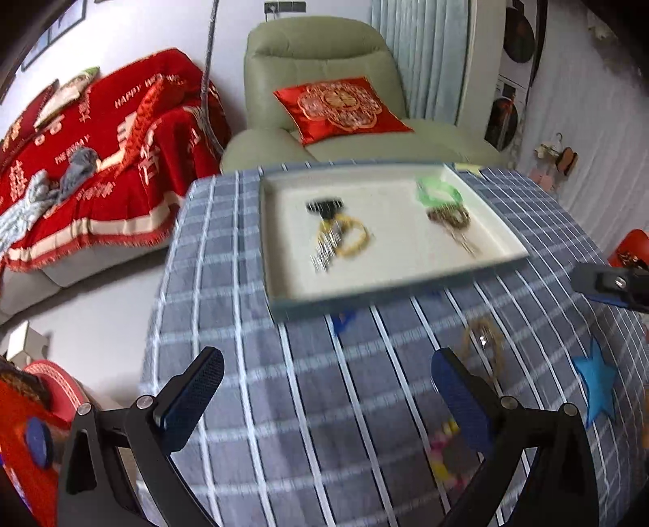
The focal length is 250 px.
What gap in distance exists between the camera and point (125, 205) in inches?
24.26

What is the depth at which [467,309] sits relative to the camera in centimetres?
21.0

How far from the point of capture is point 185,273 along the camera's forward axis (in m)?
0.227

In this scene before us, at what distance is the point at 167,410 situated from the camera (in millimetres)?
60

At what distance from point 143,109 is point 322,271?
92.1cm

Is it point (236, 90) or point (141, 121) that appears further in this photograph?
point (236, 90)

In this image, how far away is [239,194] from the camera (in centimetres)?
32.7

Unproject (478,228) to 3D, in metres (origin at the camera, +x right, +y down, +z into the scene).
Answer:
(0.202, -0.066, 0.287)

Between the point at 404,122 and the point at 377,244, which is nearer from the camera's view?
the point at 377,244

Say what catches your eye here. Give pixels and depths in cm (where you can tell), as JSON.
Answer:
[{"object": "red-covered sofa", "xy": [152, 162], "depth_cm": 55.3}, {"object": "pink-and-yellow bead bracelet", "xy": [446, 454]}, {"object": "silver star clip", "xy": [328, 248], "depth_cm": 25.1}, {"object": "cream tray", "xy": [284, 284], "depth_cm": 22.3}]

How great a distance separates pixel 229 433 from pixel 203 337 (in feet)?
0.274

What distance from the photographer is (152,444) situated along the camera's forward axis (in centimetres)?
4.5

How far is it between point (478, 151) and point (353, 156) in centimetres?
48.4

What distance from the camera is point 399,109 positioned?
3.332 ft

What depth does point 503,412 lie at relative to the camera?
0.185ft

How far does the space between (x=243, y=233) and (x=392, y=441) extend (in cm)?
25.2

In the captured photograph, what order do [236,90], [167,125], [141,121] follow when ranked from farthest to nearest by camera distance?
[236,90]
[141,121]
[167,125]

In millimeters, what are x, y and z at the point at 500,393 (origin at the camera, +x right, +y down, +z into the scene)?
(143, 96, 154)
